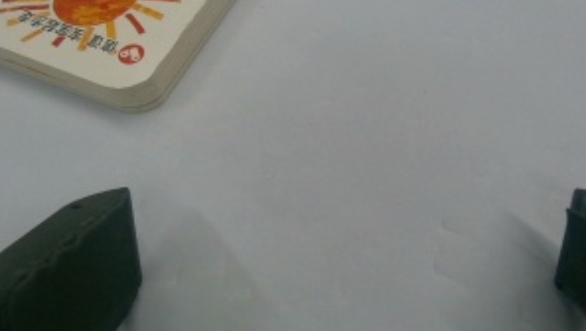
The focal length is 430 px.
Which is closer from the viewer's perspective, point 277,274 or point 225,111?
point 277,274

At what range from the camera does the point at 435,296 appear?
93mm

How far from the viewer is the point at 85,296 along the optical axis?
6.7cm

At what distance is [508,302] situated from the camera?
0.092m

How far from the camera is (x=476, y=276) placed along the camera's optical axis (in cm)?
9.5

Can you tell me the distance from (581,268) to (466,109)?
5.4 centimetres

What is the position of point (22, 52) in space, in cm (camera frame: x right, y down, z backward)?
(-7.5, -3.1, -12.2)

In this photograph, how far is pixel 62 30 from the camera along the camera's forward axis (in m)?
0.124

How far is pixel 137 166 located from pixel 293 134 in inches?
1.61

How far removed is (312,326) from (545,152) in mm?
75

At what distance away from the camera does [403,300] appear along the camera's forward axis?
0.305 feet

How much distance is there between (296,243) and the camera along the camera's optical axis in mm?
100

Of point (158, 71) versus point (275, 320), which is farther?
point (158, 71)

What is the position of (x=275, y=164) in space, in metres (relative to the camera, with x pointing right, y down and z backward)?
(-0.004, 0.000, -0.110)

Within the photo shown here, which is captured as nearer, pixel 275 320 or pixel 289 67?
pixel 275 320

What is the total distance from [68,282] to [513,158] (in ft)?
0.337

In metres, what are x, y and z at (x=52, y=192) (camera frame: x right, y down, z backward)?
(-0.060, 0.007, -0.109)

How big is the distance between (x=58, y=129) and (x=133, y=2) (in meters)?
0.042

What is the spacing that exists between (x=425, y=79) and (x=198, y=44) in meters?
0.067

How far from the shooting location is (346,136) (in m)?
0.113

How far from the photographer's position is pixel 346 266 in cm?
9.7
